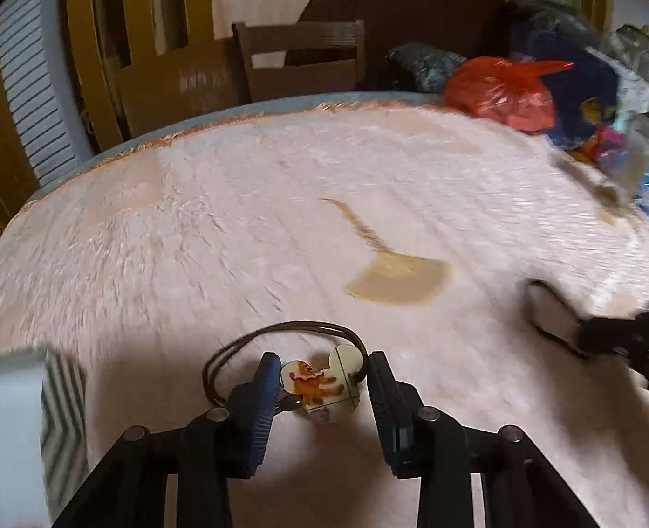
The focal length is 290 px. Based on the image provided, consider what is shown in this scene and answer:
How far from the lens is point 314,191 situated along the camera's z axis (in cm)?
23.3

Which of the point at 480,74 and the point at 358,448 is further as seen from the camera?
the point at 480,74

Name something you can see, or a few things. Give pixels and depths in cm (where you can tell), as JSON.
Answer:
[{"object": "brown hair tie", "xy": [250, 347]}, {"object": "pink tablecloth", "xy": [232, 234], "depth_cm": 19.7}, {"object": "cream mouse-head charm", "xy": [323, 385], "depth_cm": 11.0}]

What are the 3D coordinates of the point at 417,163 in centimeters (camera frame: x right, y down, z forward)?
(9.5, -10.4, 27.3)

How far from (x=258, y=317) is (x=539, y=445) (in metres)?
0.175

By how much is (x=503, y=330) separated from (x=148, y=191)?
1.055 ft

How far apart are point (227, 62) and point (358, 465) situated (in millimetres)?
873

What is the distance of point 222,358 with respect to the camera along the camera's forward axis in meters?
0.135

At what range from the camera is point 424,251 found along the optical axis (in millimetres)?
189

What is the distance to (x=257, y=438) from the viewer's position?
7.0 cm

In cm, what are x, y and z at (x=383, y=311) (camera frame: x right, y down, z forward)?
(3.3, 2.6, 15.7)

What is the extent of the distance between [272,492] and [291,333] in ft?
0.267

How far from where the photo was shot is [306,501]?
0.090m

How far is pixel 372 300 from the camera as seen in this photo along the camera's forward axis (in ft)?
0.529

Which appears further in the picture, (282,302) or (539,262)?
(539,262)

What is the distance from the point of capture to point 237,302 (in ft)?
0.522

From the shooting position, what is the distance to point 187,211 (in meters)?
0.217

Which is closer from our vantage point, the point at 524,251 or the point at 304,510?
the point at 304,510
